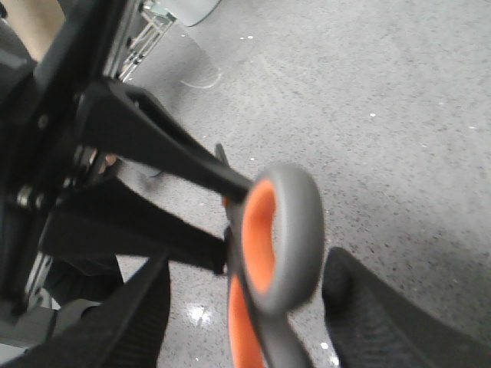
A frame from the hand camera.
Question: my fingertips and the scissors, less than 5 centimetres apart?
Answer: yes

